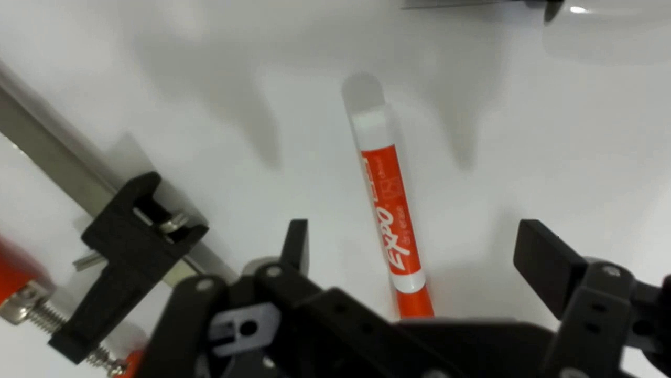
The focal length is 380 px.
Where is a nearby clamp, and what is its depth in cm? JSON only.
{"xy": [139, 239], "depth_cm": 17.5}
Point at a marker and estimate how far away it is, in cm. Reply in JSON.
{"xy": [392, 205], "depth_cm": 17.8}
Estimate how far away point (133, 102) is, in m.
0.178
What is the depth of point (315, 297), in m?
0.096
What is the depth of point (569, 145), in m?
0.184
